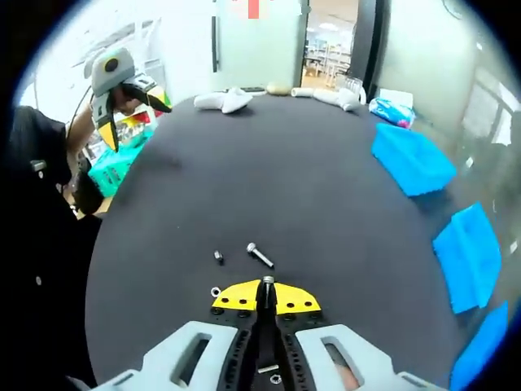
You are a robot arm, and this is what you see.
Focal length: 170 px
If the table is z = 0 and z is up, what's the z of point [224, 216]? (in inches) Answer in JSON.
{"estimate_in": 0.0}
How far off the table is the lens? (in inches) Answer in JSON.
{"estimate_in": 5.3}
